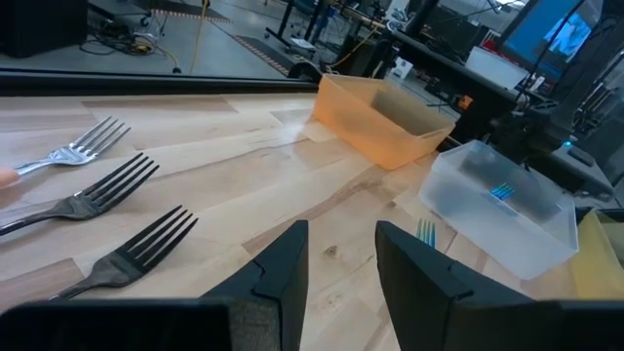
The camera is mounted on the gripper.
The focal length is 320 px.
- the blue fork at pixel column 425, row 230 L/R: right
- distance from fingertips to the dark fork at pixel column 90, row 203: 8 inches
- the blue fork at pixel column 425, row 230 distance to camera: 15 inches
